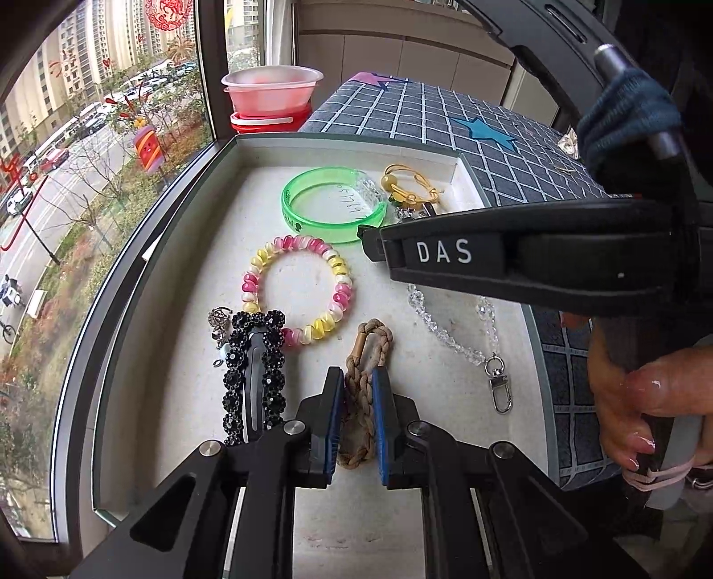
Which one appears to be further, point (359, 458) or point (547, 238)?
point (359, 458)

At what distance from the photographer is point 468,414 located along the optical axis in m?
0.125

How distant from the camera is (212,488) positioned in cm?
5.0

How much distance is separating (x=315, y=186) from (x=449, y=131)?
243 millimetres

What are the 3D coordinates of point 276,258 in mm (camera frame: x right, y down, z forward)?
(-52, -29, 163)

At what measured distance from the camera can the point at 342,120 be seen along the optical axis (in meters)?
0.294

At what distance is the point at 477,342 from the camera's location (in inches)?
5.82

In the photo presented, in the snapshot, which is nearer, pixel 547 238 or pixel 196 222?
pixel 547 238

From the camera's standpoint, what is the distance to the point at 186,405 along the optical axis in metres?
0.114

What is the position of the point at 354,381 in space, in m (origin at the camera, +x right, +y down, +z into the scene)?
(-0.003, 0.036, 0.126)

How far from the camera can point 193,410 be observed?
113 mm

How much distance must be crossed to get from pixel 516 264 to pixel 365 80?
61.1 centimetres

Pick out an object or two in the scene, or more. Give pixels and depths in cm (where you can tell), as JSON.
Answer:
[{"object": "tray", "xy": [312, 156], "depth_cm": 21.7}, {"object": "pink-and-yellow bead bracelet", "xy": [297, 292]}, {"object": "braided rope bracelet", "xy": [363, 392]}]

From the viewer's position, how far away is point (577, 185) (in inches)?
12.11

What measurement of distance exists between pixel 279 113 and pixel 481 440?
1077 mm

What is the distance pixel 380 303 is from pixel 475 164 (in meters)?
0.233

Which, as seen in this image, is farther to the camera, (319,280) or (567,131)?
(567,131)

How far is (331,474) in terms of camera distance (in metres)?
0.066
